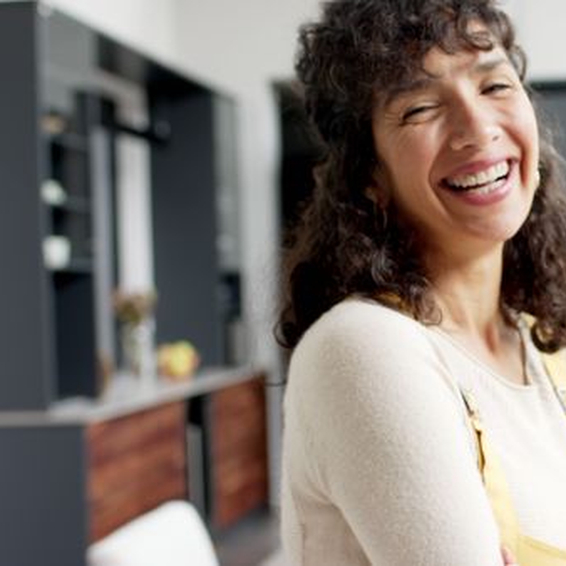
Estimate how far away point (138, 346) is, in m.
5.672
